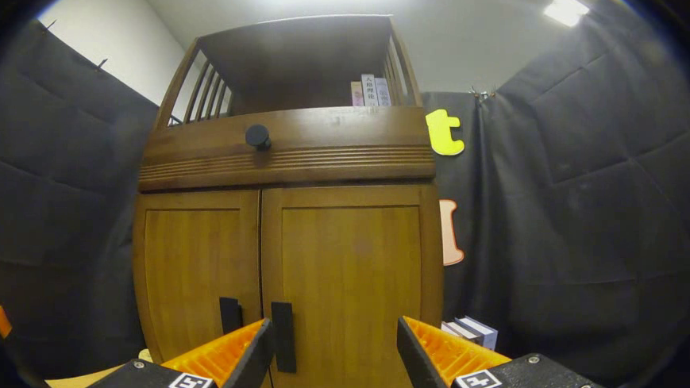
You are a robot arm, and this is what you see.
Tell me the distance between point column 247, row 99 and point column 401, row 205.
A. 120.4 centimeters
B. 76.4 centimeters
B
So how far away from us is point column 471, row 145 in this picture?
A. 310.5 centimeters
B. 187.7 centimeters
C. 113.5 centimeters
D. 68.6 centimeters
C
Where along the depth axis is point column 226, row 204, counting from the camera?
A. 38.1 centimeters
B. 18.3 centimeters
A
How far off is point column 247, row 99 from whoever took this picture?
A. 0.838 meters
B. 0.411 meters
A
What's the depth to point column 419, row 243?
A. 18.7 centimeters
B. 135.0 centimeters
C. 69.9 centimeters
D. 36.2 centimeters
D
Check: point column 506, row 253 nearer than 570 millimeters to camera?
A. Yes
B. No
B
